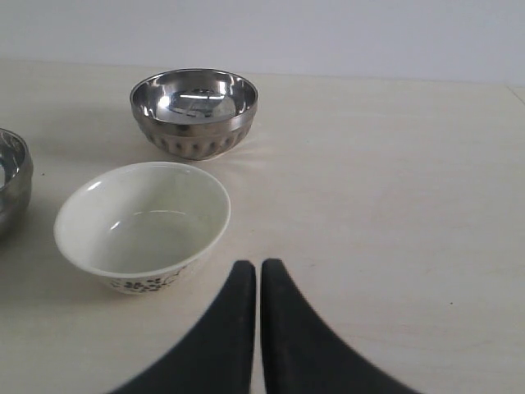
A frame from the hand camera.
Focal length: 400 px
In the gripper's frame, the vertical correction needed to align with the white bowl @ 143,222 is 92 millimeters down.
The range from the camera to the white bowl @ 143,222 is 367 millimeters.
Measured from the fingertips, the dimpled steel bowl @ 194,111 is 383 millimeters away.
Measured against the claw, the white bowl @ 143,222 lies left.
